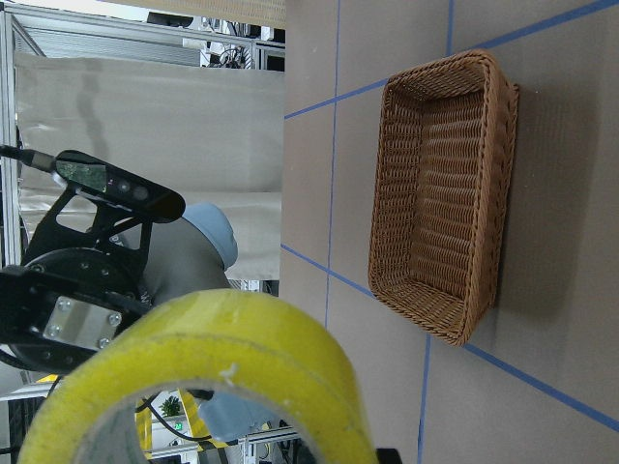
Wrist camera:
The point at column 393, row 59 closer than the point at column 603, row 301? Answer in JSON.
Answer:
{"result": false}
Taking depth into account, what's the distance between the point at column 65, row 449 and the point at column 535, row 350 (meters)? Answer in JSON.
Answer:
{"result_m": 0.510}
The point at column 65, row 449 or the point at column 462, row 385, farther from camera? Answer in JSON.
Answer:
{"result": "point at column 462, row 385"}
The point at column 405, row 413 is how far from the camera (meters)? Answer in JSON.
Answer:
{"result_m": 0.742}
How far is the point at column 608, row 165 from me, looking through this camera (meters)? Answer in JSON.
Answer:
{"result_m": 0.420}
